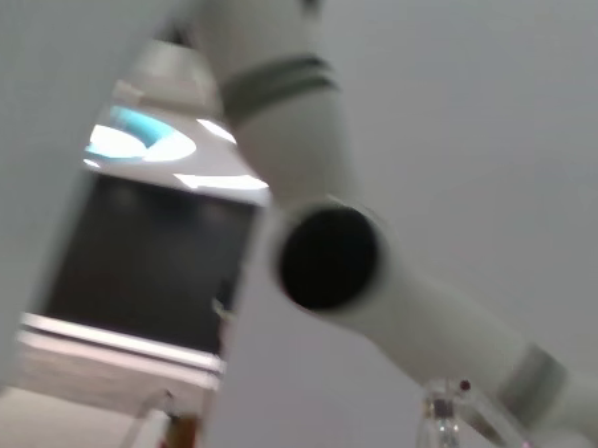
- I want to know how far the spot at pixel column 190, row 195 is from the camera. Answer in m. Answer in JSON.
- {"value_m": 4.70}
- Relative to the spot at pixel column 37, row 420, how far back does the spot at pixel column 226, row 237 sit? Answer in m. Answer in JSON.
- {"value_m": 0.74}
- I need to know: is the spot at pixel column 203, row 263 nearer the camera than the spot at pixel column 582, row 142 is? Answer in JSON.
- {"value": false}
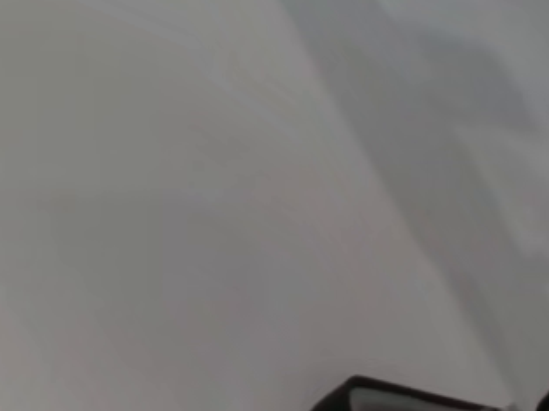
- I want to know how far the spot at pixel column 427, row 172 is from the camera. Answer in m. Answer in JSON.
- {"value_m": 0.32}
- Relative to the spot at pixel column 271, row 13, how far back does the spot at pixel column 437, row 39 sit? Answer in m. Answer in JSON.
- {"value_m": 0.08}
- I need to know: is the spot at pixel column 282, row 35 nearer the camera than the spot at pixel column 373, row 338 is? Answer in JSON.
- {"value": false}
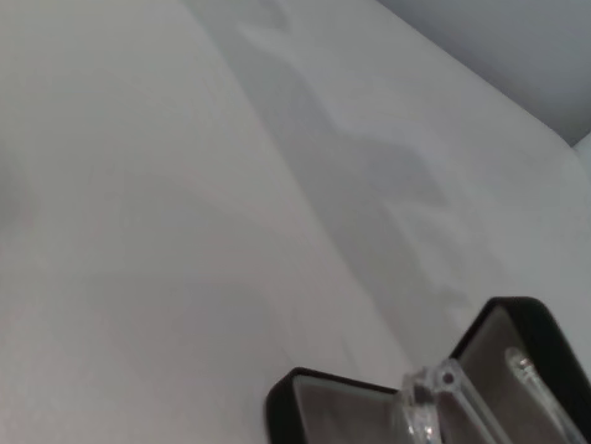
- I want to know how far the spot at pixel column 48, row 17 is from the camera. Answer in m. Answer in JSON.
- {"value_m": 0.29}
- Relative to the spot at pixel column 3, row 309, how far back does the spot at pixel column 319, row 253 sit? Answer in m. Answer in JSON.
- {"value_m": 0.12}
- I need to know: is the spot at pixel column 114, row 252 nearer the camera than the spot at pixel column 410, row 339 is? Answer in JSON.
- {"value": true}
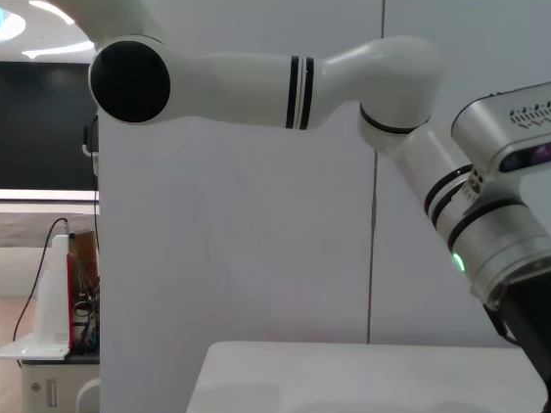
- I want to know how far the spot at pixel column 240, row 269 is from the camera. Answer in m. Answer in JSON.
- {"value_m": 0.84}
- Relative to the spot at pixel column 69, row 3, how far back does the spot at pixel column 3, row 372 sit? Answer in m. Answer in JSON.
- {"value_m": 1.90}
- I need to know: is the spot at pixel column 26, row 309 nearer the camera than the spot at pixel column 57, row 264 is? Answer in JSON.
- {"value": false}
